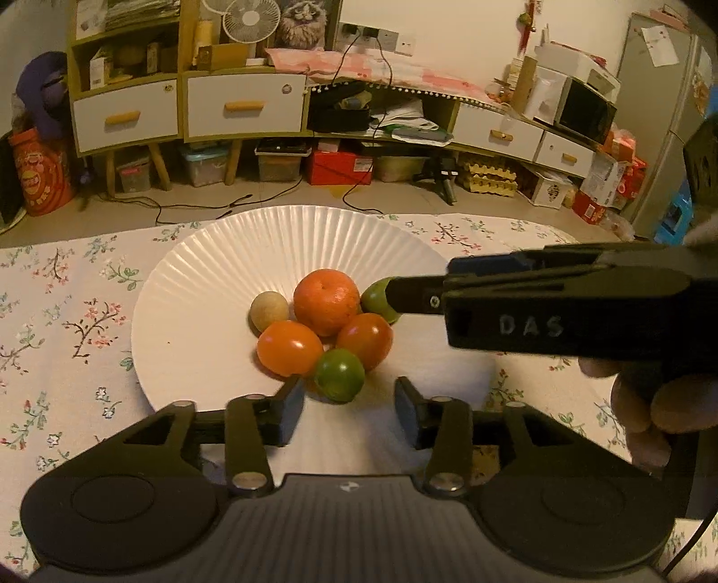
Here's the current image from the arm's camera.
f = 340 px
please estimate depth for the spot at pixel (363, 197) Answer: approximately 107.2 centimetres
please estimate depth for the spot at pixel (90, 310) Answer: approximately 19.5 centimetres
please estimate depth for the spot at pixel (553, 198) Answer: approximately 136.1 centimetres
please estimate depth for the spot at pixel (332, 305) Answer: approximately 19.3 centimetres
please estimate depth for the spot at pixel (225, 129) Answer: approximately 86.3 centimetres
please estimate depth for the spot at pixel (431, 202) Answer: approximately 112.4 centimetres
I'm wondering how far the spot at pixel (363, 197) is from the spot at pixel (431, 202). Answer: approximately 25.0 centimetres
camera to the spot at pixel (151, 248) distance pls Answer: approximately 25.2 centimetres
